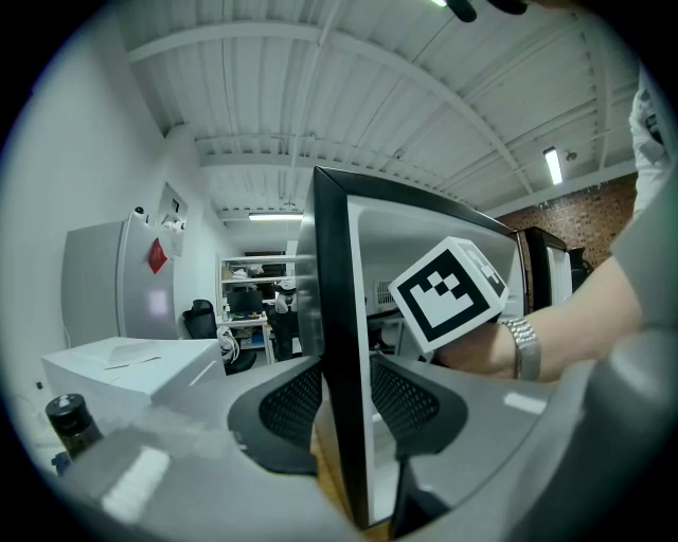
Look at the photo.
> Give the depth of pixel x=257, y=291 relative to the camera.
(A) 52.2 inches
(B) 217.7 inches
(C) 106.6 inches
(C)
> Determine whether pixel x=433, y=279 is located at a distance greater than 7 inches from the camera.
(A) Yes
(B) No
(B)
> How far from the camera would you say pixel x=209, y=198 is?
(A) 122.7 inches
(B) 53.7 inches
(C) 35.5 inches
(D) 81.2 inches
(D)
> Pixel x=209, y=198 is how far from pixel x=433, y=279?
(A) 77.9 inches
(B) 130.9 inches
(B)
